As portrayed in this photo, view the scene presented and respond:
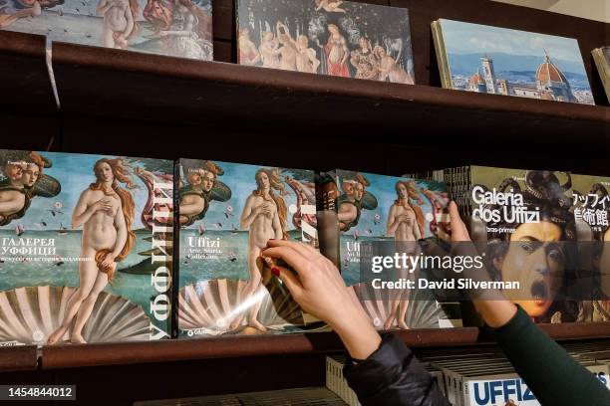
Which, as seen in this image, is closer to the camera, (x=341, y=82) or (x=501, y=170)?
(x=341, y=82)

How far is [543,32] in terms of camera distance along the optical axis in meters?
1.59

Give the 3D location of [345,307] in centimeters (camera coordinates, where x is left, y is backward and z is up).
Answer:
(-7, -91, -18)

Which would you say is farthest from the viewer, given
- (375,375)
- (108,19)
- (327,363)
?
(327,363)

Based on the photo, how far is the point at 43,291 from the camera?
2.85 feet

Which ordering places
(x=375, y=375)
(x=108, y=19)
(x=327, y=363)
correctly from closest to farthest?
(x=375, y=375) → (x=108, y=19) → (x=327, y=363)

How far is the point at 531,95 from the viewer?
1.26 m

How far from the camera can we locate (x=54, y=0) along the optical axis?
99 centimetres

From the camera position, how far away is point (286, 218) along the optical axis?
1045mm

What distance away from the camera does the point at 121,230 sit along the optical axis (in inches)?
36.8

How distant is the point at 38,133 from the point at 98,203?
0.33 meters

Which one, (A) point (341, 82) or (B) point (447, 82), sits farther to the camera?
(B) point (447, 82)

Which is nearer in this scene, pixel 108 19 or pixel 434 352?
pixel 108 19

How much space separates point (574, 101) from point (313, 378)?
36.2 inches

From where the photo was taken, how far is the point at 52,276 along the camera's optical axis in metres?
0.88

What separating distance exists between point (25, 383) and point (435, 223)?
0.90m

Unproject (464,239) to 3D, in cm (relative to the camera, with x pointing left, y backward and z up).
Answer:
(-33, -111, -8)

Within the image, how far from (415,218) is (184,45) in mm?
586

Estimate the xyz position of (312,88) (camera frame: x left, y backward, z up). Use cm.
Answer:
(-1, -94, 20)

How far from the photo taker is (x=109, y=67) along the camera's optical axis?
836mm

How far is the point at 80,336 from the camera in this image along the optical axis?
0.86 m

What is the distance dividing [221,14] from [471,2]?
0.73 meters

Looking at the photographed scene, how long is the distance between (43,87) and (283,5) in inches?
20.3
